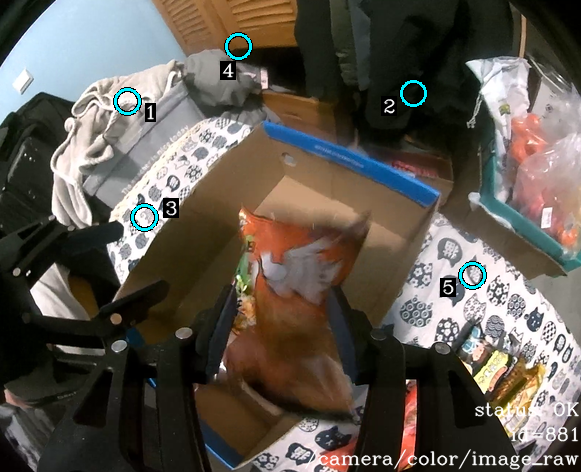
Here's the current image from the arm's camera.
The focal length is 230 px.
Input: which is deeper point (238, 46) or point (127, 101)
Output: point (238, 46)
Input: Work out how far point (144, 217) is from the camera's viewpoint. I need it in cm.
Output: 40.8
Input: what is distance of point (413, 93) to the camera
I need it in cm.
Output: 33.6
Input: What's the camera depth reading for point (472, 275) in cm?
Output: 21.6
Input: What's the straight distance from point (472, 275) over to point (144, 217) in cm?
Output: 58.2
